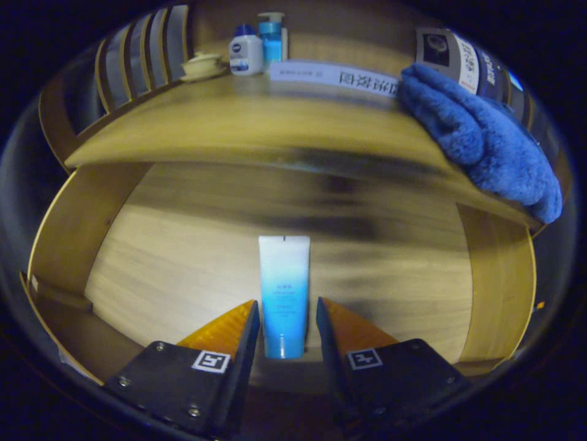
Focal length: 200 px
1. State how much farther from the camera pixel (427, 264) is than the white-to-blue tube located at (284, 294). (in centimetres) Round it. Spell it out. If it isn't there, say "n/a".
four centimetres
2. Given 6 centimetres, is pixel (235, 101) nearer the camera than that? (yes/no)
no
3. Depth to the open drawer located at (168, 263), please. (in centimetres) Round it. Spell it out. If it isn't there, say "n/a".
sixteen centimetres
